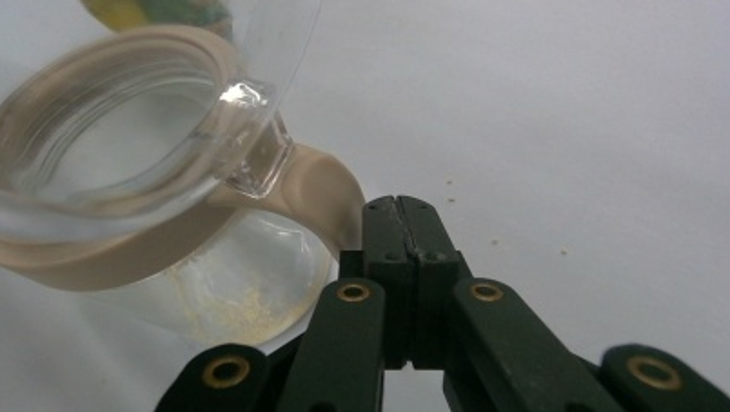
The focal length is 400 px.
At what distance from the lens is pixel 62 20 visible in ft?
1.114

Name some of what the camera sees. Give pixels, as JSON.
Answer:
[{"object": "tan collar", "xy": [97, 256]}]

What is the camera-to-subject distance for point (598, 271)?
149 millimetres

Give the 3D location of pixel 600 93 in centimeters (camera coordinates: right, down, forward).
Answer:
(11.4, -5.5, 19.1)

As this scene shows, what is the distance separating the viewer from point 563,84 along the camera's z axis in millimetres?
199

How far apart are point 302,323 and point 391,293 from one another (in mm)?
94

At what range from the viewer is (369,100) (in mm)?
220

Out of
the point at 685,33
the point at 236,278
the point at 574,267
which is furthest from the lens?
the point at 685,33

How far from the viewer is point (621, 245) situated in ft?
0.498

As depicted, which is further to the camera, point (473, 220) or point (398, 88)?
point (398, 88)

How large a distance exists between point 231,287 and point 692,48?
24.9 cm

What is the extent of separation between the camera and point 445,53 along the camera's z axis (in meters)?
0.227

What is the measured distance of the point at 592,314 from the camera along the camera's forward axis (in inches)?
5.56

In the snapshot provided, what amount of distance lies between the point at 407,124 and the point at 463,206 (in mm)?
57

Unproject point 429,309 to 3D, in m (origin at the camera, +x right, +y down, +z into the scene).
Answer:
(0.013, 0.021, 0.078)

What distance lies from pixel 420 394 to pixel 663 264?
0.335 feet

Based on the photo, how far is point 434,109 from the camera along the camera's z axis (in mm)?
207

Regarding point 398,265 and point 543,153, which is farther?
point 543,153
